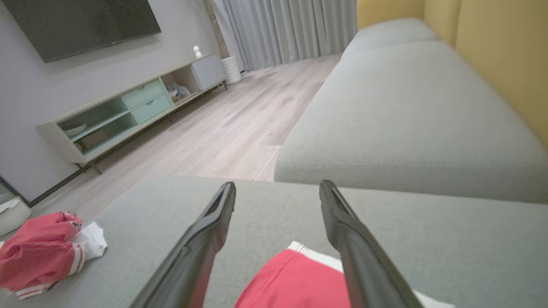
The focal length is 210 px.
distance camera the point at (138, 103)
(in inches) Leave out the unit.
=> 76.6
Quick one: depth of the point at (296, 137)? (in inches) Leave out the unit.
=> 23.0
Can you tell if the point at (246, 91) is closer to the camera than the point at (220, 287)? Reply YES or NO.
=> NO
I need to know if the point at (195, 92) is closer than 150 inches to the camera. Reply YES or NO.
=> YES
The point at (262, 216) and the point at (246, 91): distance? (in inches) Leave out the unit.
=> 102.4
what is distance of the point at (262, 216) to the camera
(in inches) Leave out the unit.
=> 13.3
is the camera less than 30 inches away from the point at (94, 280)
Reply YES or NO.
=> YES
